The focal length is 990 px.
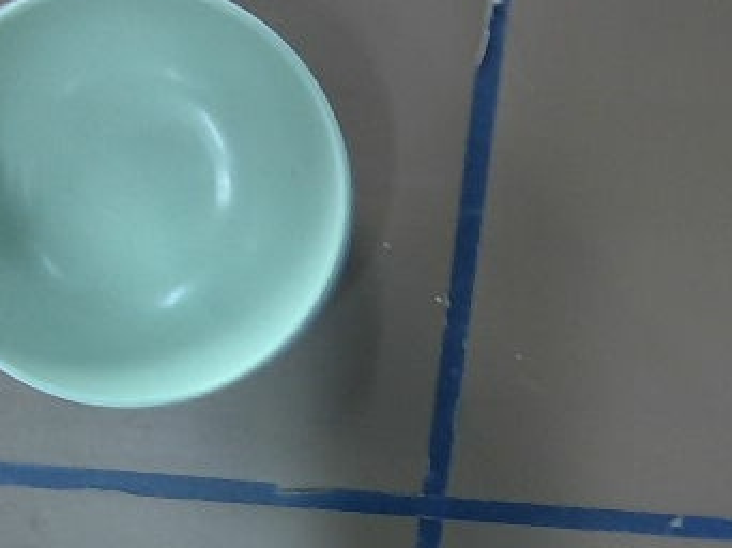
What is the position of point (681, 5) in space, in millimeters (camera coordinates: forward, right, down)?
(382, 119, -101)

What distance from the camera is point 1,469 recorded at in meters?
0.39

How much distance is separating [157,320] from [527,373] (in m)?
0.15

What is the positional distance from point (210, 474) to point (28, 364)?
100 millimetres

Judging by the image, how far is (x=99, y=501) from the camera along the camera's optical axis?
397mm

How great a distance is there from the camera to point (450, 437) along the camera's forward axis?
39.9cm

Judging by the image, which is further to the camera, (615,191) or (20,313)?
(615,191)

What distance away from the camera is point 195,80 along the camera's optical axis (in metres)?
0.36

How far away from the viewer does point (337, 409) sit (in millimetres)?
396

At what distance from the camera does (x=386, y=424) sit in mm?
397

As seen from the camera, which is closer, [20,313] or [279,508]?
[20,313]

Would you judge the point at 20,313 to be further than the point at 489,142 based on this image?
No

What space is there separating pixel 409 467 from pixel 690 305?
13.0cm

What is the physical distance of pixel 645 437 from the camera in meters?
0.40

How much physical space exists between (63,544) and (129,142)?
0.17 m

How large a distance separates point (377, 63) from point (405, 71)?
0.036ft

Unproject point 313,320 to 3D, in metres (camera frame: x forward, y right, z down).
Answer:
(0.392, -0.021, 0.018)

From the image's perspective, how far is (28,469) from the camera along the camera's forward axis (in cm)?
39.5

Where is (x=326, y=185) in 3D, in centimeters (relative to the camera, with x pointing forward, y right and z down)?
(34.2, -1.4, -3.0)

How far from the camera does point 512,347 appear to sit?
1.297 feet

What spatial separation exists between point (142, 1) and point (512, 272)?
17.0cm
